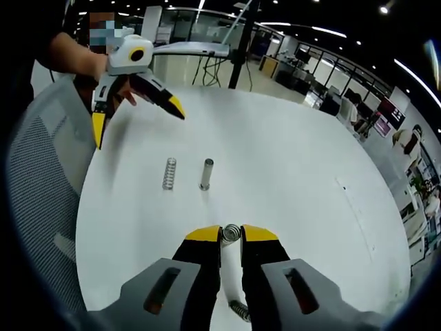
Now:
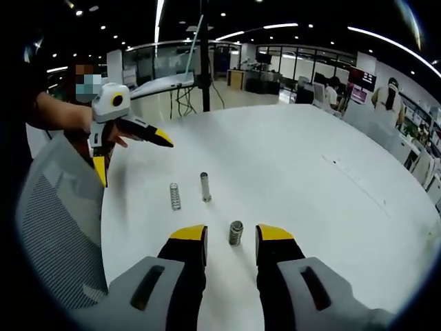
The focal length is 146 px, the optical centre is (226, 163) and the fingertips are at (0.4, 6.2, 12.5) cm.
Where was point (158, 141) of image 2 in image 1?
[170, 108]
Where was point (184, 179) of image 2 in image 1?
[185, 157]
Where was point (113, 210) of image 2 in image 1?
[101, 167]
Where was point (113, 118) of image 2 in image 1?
[127, 72]
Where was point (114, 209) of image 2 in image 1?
[102, 166]
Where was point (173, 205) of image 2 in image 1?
[165, 184]
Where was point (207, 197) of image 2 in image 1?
[204, 185]
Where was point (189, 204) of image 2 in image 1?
[183, 187]
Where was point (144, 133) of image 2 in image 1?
[157, 96]
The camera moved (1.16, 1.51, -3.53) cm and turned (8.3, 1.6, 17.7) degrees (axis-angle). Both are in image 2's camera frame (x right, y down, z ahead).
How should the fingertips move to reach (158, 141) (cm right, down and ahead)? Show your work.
In image 1: (170, 108)
Lens distortion: small
Without the rotation = (170, 108) rotated by (-8.3, -1.6, -17.7) degrees = (157, 150)
Disparity in y = 150 - 141 = 9 px, too small to triangulate
Depth ~ 27.4 cm
Right of the camera ~ -13.9 cm
Down from the camera ~ -4.6 cm
From the fingertips = (right, down, depth) - fingertips = (-13.9, -4.6, 27.4) - (0.4, 6.2, 12.5) = (-14.3, -10.8, 14.9) cm
Is that point where the fingertips would close? no
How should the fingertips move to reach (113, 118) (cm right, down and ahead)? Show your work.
In image 1: (127, 72)
Lens distortion: too large to triangulate
Depth ~ 19.9 cm
Right of the camera ~ -20.8 cm
Down from the camera ~ -8.3 cm
From the fingertips = (right, down, depth) - fingertips = (-20.8, -8.3, 19.9) - (0.4, 6.2, 12.5) = (-21.2, -14.5, 7.4) cm
Is that point where the fingertips would close? no
